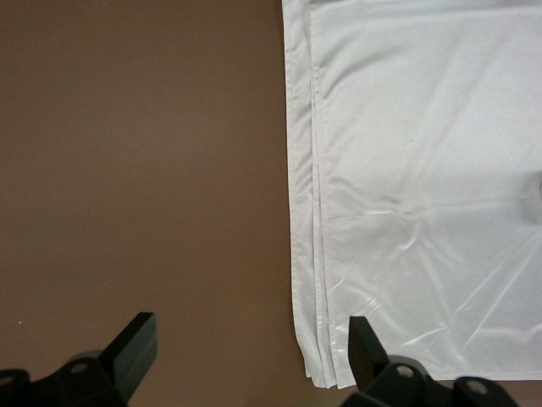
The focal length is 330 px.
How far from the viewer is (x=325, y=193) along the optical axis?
0.571 m

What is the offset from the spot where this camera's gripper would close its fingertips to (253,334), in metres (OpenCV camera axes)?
(-0.027, 0.178, 0.455)

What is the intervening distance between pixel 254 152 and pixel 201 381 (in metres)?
0.453

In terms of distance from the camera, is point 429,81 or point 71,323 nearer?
point 429,81

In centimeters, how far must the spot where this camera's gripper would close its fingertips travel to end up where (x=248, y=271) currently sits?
43.9

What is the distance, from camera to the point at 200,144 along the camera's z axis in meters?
0.562

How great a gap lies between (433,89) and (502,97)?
11.8cm

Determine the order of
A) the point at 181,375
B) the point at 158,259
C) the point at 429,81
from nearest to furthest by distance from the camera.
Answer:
the point at 429,81
the point at 158,259
the point at 181,375

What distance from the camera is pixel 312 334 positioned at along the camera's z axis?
612mm

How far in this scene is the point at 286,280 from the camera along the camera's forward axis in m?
0.600

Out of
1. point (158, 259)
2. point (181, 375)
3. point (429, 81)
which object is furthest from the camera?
point (181, 375)

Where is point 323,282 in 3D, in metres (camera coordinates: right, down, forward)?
(0.090, 0.138, 0.597)

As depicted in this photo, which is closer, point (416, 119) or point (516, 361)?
point (416, 119)

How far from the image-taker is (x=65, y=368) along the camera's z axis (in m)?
0.105

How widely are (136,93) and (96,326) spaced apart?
43.7 centimetres

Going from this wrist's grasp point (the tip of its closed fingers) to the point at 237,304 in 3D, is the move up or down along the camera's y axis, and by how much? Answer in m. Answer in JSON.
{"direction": "down", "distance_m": 0.119}

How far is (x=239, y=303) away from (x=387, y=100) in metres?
0.442

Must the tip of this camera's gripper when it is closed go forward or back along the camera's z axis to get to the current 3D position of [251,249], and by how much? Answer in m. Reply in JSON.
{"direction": "forward", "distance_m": 0.427}

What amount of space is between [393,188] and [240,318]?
0.364 m

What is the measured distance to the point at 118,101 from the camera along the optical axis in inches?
21.68

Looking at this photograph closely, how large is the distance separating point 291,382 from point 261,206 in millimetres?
352

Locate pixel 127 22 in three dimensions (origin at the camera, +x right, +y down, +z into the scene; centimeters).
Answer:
(-23.9, -30.1, 53.1)

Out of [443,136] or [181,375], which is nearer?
[443,136]

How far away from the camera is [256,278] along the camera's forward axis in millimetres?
600

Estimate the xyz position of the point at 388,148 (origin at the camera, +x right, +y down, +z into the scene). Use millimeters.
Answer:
(195, -99, 558)

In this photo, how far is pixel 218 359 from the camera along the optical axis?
62.8 cm

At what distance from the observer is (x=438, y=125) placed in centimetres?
55.1
